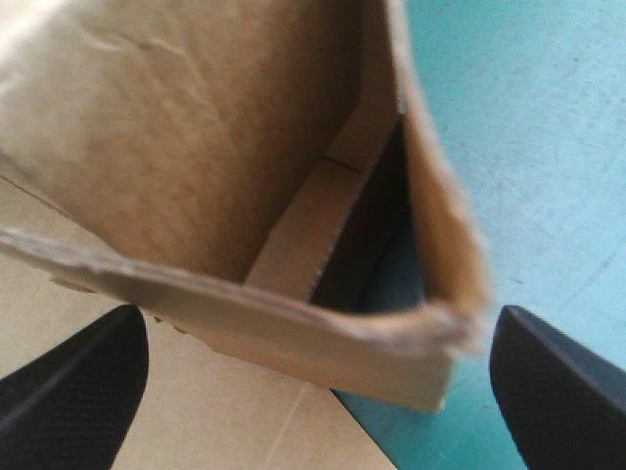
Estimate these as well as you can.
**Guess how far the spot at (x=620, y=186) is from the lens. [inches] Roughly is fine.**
9

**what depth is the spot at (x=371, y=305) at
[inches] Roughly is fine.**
9

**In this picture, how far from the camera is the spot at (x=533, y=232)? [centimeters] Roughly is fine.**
23

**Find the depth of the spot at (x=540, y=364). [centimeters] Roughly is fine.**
10

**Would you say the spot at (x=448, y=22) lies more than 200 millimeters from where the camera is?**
Yes.

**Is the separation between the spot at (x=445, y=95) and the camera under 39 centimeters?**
Yes.

